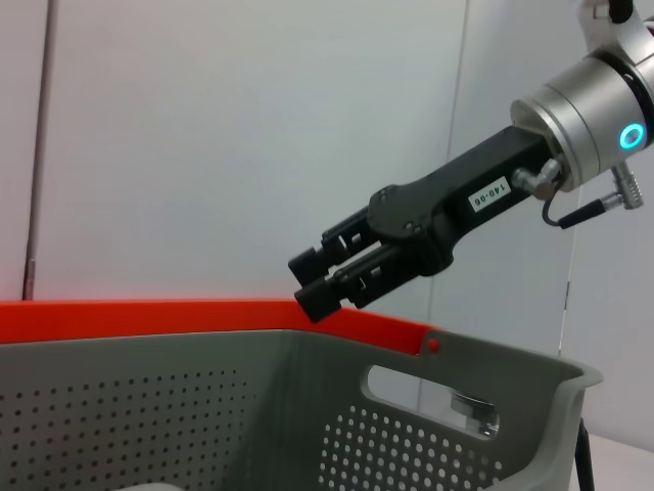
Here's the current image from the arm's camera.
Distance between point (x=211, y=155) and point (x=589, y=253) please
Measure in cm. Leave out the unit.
66.7
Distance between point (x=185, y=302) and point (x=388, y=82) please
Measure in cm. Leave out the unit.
28.8
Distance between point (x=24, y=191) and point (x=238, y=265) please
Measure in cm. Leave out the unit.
16.5
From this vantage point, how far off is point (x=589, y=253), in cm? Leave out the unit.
92.0
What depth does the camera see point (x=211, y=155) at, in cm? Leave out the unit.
45.6
